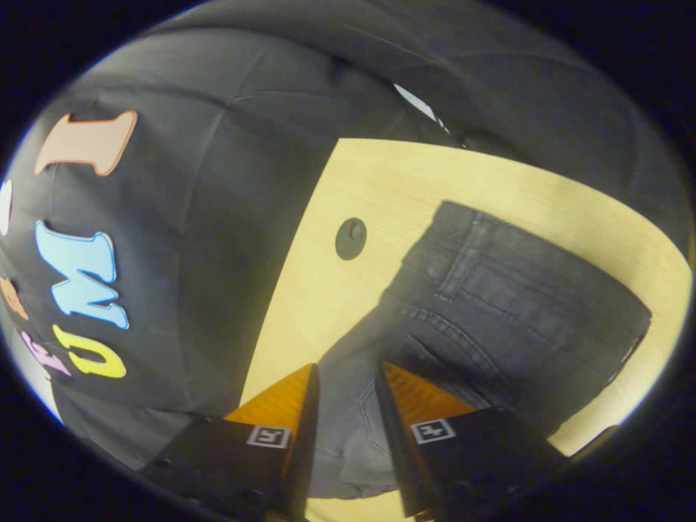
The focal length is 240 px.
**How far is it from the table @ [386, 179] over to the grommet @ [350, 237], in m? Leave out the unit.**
0.10

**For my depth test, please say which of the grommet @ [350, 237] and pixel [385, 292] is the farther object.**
grommet @ [350, 237]

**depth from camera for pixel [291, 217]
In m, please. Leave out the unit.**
0.62

